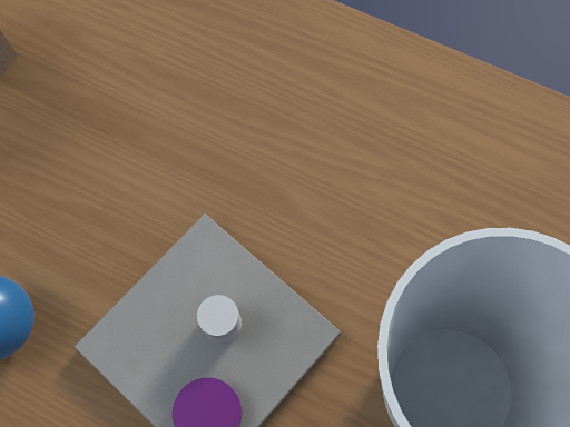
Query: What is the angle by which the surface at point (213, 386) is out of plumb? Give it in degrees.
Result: 90
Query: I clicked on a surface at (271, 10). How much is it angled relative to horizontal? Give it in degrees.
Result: 0
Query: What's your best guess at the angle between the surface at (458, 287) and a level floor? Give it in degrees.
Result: 83
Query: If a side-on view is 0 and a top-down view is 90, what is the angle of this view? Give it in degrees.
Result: 71
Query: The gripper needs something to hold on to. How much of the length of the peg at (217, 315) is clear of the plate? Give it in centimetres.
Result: 2.1
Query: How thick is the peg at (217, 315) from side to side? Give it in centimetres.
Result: 1.8
